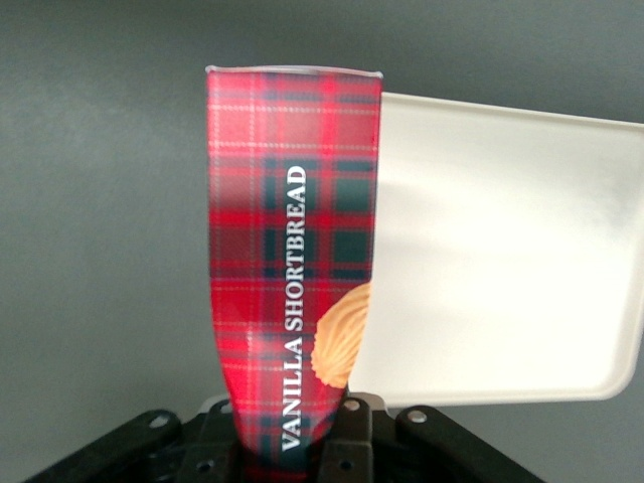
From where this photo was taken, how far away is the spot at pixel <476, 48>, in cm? It's 32.4 centimeters away.
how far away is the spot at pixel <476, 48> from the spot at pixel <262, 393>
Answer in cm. Approximately 33.6 centimeters.
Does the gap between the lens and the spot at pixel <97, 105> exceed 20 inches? no
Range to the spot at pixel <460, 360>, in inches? Its depth is about 14.3 inches.
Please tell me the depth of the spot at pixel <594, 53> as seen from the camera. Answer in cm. 34.2 centimeters, roughly.
